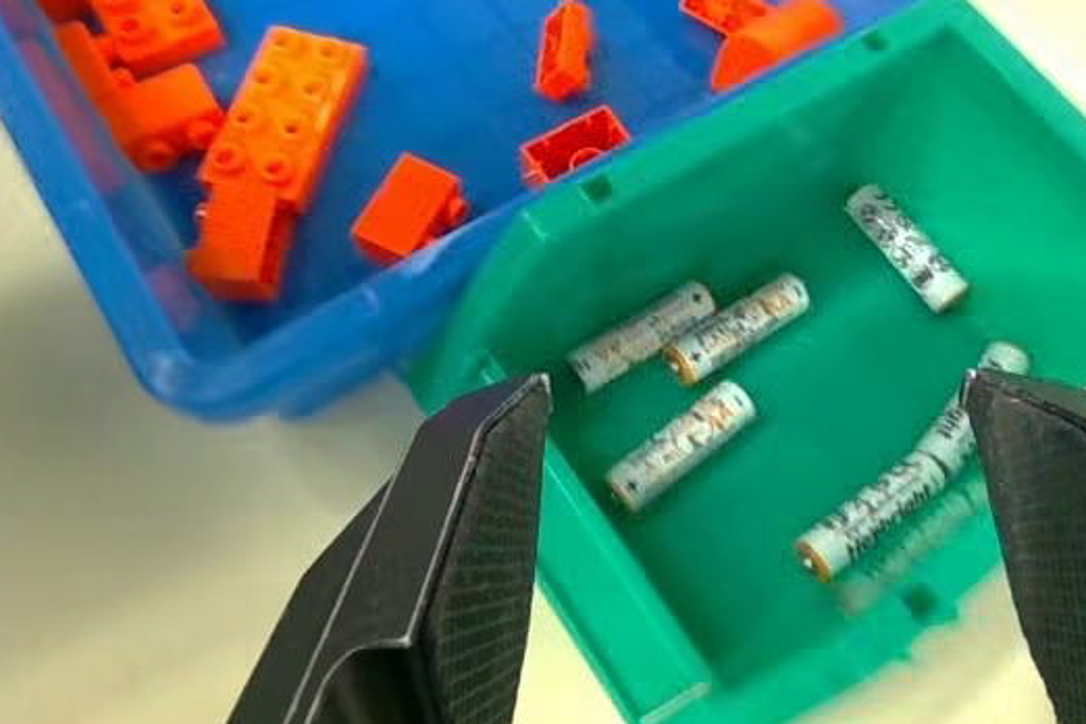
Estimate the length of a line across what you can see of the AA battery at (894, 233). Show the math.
Physical size ~ 5.1 cm
Edge pixels: (857, 190), (954, 302)
Size in the image = sqrt((954 - 857)**2 + (302 - 190)**2) = 148 px
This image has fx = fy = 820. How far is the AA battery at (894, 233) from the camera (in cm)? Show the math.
Depth = focal length * physical size / size in the image = 820 * 5.1 / 148 = 28.3 cm
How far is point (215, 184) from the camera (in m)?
0.24
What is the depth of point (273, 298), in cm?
24.2
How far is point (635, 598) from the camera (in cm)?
19.1
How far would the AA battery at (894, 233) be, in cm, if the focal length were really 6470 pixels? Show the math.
Depth = focal length * physical size / size in the image = 6470 * 5.1 / 148 = 223.0 cm
